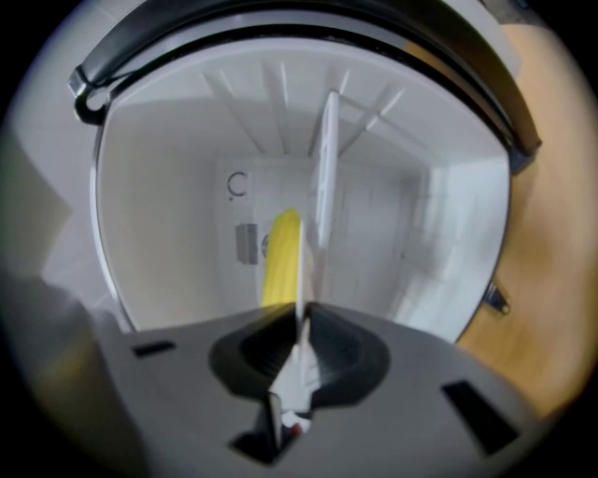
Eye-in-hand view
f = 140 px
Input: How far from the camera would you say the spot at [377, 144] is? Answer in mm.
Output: 140 mm
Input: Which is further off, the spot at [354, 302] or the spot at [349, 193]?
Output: the spot at [354, 302]
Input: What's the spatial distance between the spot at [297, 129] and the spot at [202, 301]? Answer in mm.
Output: 297 mm
